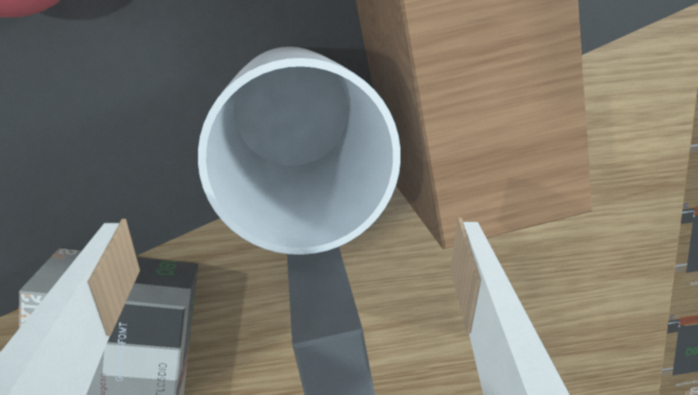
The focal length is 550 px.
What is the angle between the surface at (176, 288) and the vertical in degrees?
approximately 0°
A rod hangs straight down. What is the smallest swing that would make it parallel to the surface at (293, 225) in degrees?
approximately 0°
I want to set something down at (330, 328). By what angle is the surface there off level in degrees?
approximately 90°
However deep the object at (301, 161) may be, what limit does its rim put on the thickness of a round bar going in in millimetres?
approximately 50 mm
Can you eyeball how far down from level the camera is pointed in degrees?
approximately 70°
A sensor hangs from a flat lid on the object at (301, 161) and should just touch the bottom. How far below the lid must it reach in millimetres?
approximately 86 mm
